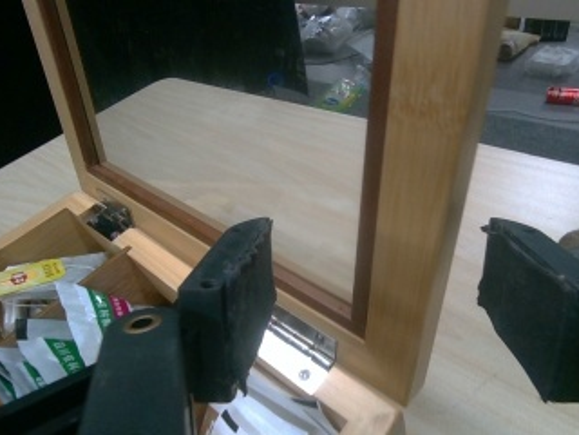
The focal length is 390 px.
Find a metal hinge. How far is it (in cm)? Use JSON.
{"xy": [297, 348], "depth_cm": 14.1}
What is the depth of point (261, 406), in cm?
15.1
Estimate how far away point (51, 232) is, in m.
0.222
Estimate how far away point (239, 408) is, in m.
0.151
